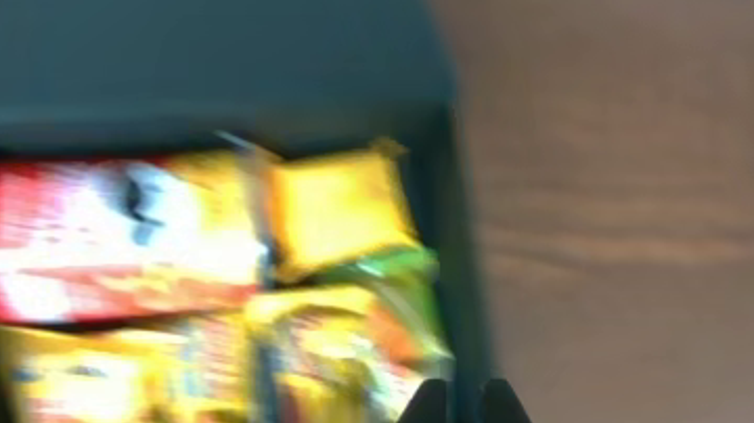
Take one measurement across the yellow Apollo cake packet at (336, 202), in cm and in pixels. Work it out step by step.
Real span ≈ 5.2 cm
Edges: (326, 155), (349, 259)
Span in pixels = sqrt((349 - 326)^2 + (259 - 155)^2) = 107 px
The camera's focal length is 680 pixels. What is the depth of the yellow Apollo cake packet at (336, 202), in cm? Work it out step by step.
Depth = focal length * real span / span in pixels = 680 * 5.2 / 107 = 33.0 cm
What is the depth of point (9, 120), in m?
0.245
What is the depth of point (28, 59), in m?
0.264
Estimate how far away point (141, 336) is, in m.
0.279
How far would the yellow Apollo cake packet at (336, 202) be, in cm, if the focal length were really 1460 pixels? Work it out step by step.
Depth = focal length * real span / span in pixels = 1460 * 5.2 / 107 = 71.0 cm
